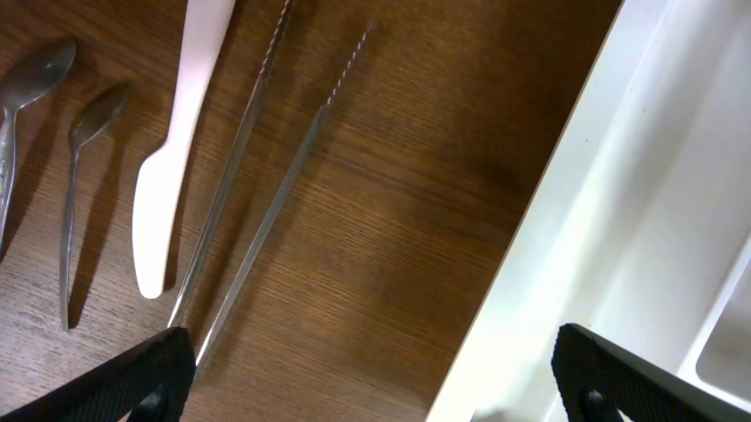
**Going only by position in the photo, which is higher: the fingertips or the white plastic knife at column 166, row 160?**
The white plastic knife at column 166, row 160.

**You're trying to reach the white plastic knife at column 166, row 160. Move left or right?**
Left.

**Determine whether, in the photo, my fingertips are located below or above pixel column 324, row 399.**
Above.

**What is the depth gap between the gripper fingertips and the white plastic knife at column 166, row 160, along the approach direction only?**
Roughly 11.5 cm.

